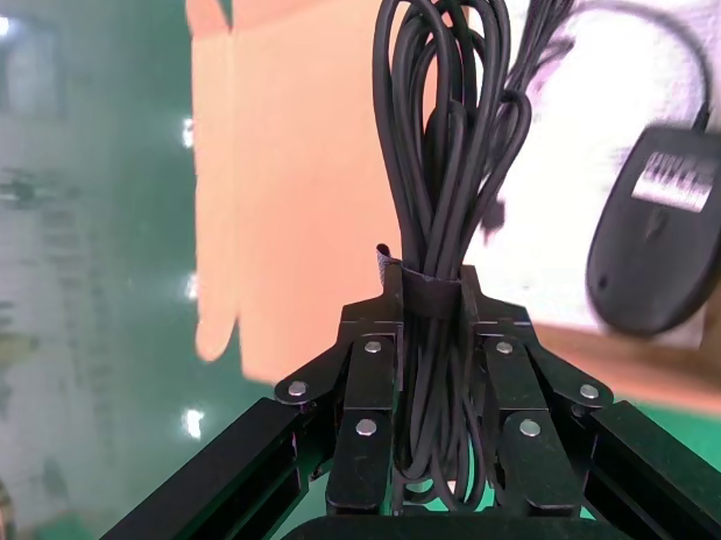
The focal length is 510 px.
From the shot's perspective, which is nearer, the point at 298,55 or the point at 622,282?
the point at 622,282

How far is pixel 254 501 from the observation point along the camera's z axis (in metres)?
0.092

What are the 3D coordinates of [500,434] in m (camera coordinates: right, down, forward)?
(0.026, 0.031, 0.093)

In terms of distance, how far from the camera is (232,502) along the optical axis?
86 millimetres

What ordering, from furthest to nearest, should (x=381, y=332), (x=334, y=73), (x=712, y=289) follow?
(x=334, y=73) > (x=712, y=289) > (x=381, y=332)

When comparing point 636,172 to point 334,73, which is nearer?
point 636,172

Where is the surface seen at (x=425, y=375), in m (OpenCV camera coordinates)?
(0.020, 0.033, 0.156)

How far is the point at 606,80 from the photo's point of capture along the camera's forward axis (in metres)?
0.250

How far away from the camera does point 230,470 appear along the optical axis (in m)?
0.087

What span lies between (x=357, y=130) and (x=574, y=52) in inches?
5.48

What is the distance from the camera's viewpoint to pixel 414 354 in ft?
0.521

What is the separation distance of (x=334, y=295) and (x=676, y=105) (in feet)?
0.773

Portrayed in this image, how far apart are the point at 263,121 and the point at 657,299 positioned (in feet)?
0.992

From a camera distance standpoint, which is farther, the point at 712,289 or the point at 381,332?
the point at 712,289

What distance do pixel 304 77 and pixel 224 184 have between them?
0.127 metres

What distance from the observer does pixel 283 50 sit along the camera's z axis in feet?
1.233

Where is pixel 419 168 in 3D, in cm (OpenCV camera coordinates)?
(1.8, -3.1, 15.3)

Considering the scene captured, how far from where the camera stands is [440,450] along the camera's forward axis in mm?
160

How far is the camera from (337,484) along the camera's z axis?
0.270ft

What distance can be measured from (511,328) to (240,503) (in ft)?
0.254

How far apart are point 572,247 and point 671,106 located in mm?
84

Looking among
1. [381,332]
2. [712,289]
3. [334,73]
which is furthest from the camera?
[334,73]

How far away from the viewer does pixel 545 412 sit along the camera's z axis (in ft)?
0.312
